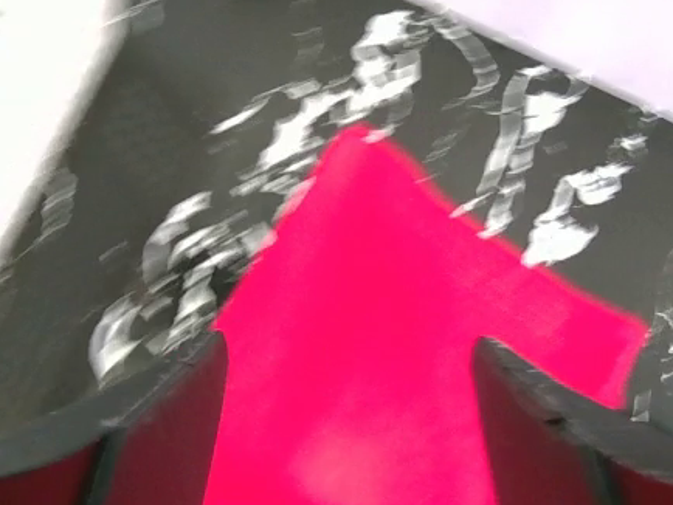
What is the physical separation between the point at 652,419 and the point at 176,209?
0.226 m

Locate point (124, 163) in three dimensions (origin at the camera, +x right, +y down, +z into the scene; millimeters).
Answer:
(-89, -37, 259)

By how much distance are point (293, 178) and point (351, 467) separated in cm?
12.3

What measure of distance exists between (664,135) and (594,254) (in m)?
0.071

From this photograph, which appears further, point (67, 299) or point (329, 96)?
point (329, 96)

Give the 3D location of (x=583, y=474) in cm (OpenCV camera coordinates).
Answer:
(3.3, 3.0, 7.8)

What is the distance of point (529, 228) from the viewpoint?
0.270 meters

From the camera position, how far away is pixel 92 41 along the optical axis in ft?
0.873

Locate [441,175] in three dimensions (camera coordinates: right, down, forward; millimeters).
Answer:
(47, -34, 271)

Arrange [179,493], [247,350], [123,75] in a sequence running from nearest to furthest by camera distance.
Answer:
[179,493]
[247,350]
[123,75]

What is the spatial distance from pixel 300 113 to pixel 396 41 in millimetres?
57

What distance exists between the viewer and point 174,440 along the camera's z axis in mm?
107

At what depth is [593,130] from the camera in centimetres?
28.2

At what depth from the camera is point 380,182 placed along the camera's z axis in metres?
0.267

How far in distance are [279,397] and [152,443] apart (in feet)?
0.490

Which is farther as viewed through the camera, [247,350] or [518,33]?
[518,33]

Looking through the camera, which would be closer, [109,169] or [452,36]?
[109,169]

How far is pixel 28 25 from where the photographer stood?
26.1 cm

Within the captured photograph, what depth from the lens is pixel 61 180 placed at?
255 millimetres

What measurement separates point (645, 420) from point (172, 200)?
0.744 ft

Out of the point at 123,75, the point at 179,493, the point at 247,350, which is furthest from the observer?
the point at 123,75

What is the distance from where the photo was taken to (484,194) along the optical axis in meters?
0.271

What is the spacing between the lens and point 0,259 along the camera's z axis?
246 mm
